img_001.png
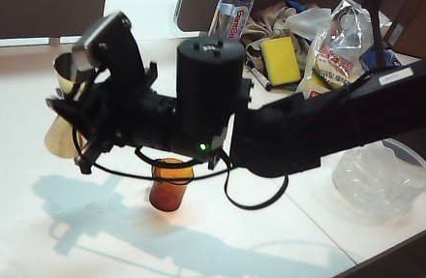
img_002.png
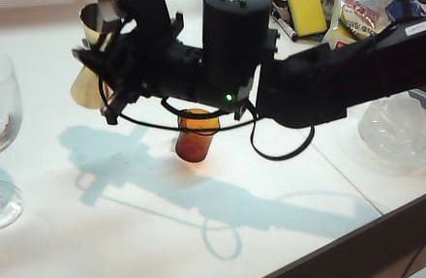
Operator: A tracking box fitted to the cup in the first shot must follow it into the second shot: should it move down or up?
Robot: up
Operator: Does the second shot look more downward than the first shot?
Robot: yes
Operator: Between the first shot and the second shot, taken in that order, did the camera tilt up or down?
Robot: down
